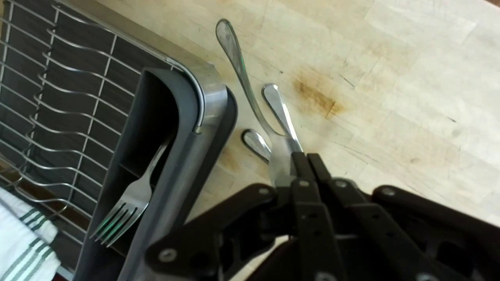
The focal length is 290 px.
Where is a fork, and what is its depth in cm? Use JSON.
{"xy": [133, 203], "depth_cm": 27.1}
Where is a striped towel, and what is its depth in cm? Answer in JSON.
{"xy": [30, 262], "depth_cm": 36.6}
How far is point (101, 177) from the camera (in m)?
0.43
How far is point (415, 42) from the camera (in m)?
0.32
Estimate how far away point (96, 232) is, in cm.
29.9
